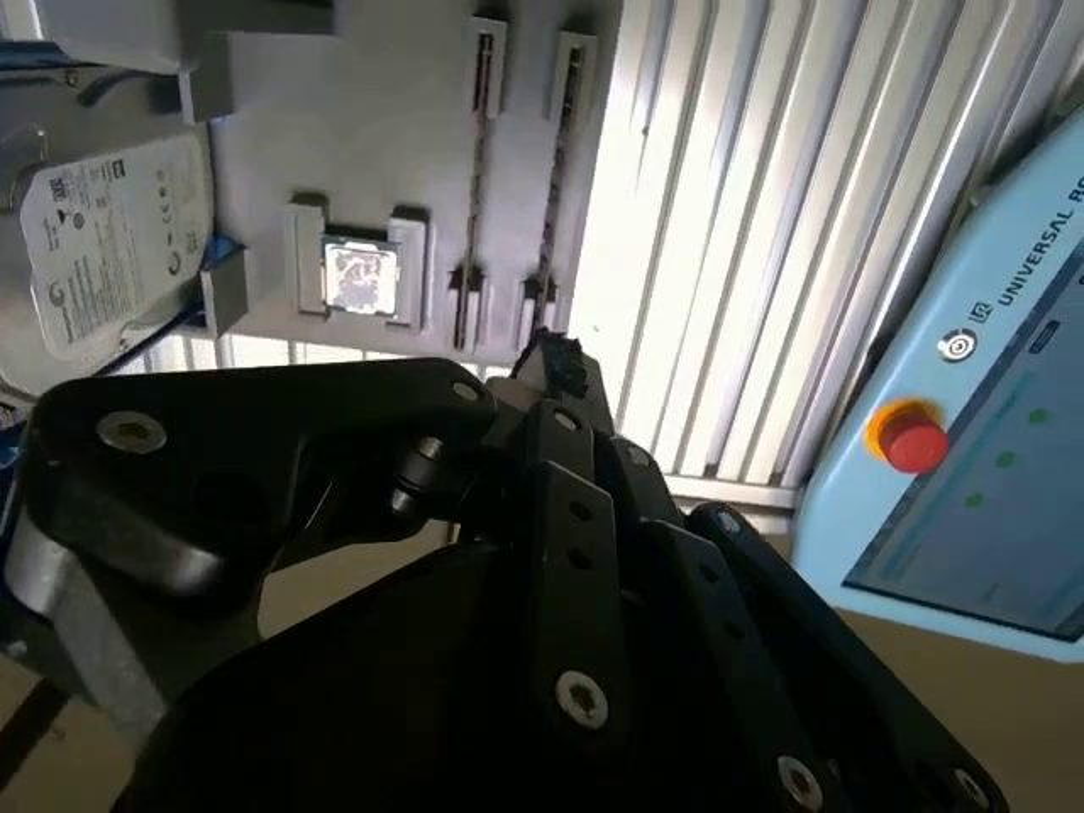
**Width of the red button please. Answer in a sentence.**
Edge to edge, the red button spans 3.1 cm.

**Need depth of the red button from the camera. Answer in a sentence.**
Looking through the camera, the red button is about 32.1 cm away.

